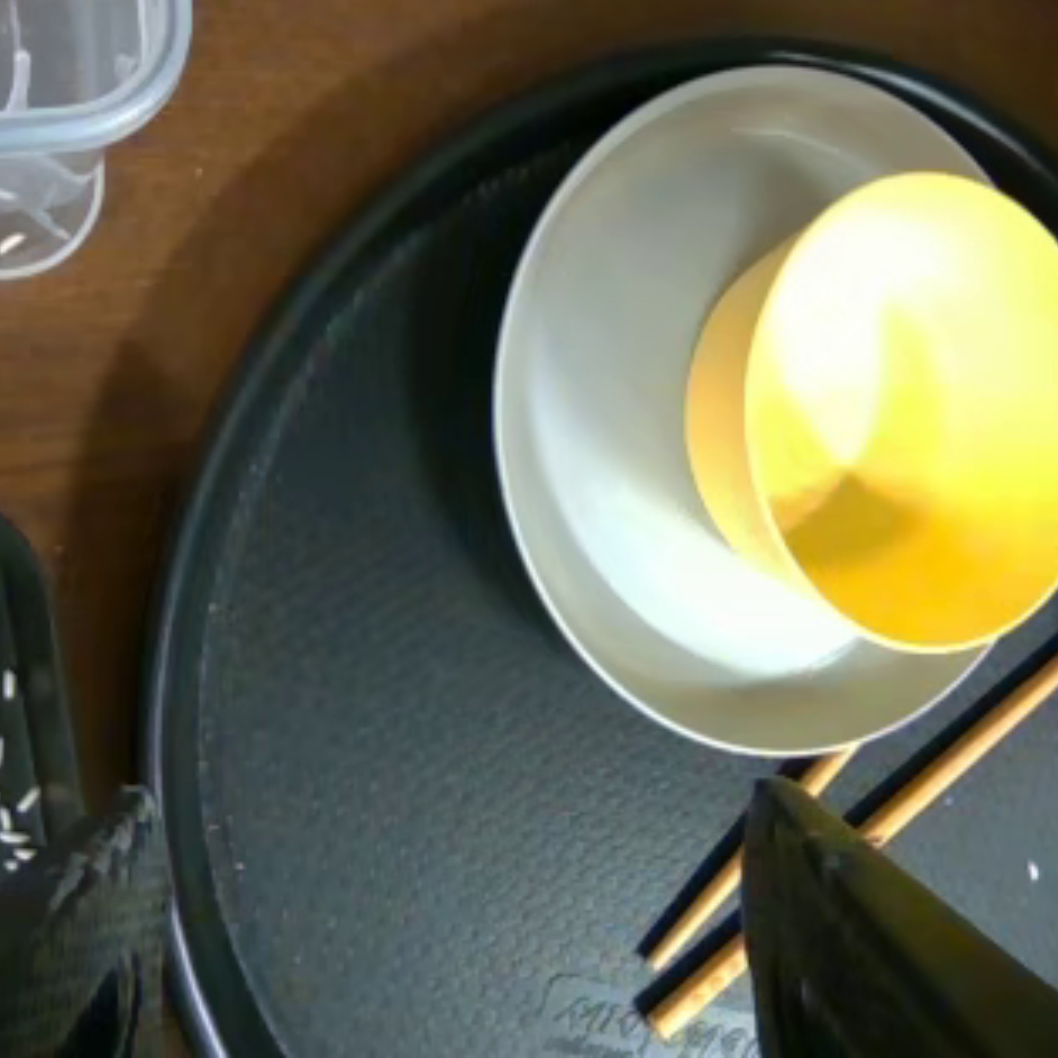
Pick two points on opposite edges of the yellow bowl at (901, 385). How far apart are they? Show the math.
Real span ≈ 11.3 cm
Opposite edges: (801, 580), (1033, 221)
Span in the image = sqrt((1033 - 801)^2 + (580 - 221)^2) = 427 px
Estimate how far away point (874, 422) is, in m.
0.33
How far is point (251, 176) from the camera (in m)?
0.27
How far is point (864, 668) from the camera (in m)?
0.32
